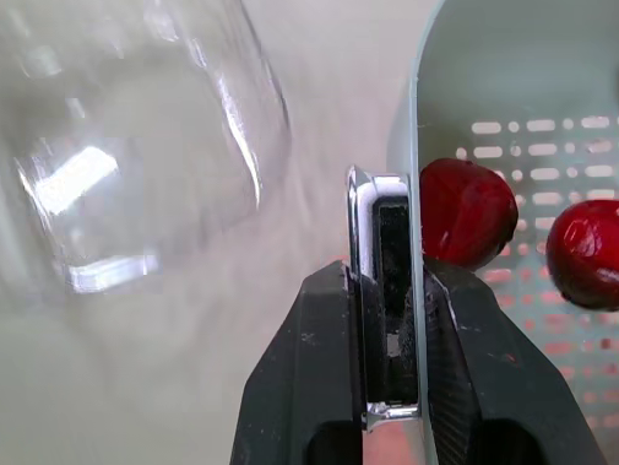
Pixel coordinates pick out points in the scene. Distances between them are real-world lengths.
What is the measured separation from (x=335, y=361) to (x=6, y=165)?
0.258 m

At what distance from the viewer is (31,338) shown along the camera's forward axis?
24.0 cm

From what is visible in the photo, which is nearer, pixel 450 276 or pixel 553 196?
pixel 450 276

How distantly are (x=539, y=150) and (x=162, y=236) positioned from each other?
18.7cm

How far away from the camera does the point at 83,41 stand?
0.916 ft

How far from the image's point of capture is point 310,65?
27.8 cm

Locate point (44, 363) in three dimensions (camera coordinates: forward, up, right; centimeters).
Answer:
(23.8, -6.3, -12.7)

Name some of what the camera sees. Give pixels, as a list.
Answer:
- colander (524, 15)

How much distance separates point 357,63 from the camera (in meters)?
0.281

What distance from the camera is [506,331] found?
66 mm

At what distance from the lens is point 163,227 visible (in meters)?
0.255

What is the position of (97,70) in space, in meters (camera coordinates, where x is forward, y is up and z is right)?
(0.273, 0.089, -0.116)

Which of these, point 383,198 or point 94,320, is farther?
point 94,320

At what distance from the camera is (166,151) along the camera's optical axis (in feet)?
0.869

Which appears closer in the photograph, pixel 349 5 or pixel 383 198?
pixel 383 198

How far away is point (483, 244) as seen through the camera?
4.59 inches

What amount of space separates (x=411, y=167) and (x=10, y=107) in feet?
0.863

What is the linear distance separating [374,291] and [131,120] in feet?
0.744
